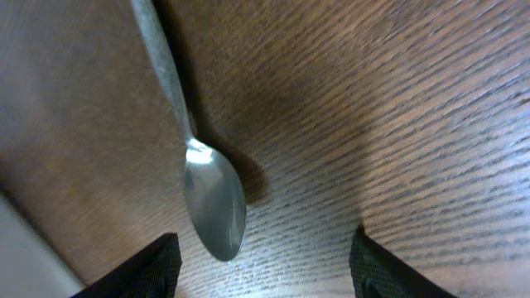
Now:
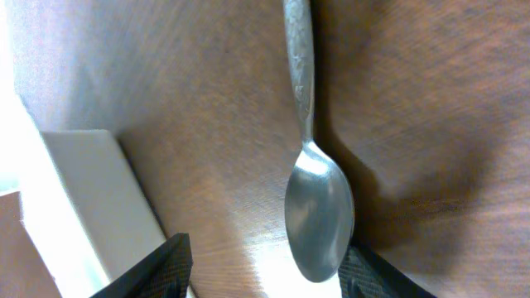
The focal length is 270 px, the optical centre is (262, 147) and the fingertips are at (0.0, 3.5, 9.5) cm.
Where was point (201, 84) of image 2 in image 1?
[71, 97]
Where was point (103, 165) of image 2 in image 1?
out of view
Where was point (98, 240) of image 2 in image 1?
out of view
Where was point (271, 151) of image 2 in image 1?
[152, 151]
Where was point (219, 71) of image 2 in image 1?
[87, 82]
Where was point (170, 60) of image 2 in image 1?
[32, 75]
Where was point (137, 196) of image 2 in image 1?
[21, 230]
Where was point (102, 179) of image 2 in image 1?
out of view
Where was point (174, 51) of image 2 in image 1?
[34, 66]
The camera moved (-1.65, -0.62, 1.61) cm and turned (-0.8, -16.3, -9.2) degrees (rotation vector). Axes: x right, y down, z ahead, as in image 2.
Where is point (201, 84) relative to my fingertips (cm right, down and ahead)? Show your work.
Match in image 1: (71, 97)
Lens distortion: small
Corrected for the turn = (71, 97) rotated by (0.8, 16.3, 9.2) degrees = (177, 80)
Disparity in x = 177 - 201 = -24 px
Pixels from centre = 177 - 262 = -85 px
Depth = (focal length * move right - pixels from centre * move ahead) / disparity = (270 * (-1.65) - (-85) * 1.61) / (-24) = (-445.5 - (-136.85)) / (-24) = -308.65 / (-24) = 12.9 cm
Right of the camera = (x - centre x) * depth / focal length = (201 - 262) * 12.9 / 270 = -2.9 cm
Down from the camera = (y - centre y) * depth / focal length = (84 - 147) * 12.9 / 270 = -3.0 cm
From the fingertips = (right, down, depth) - fingertips = (-2.9, -3.0, 12.9) - (0.0, 3.5, 9.5) = (-2.9, -6.5, 3.4) cm
Between the fingers? no
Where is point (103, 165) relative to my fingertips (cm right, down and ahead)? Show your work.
Match in image 1: out of view, so can't triangulate
Depth: about 18.2 cm
Right of the camera = (x - centre x) * depth / focal length = (103 - 262) * 18.2 / 270 = -10.7 cm
Down from the camera = (y - centre y) * depth / focal length = (165 - 147) * 18.2 / 270 = 1.2 cm
From the fingertips = (right, down, depth) - fingertips = (-10.7, 1.2, 18.2) - (0.0, 3.5, 9.5) = (-10.7, -2.3, 8.7) cm
Between the fingers? no
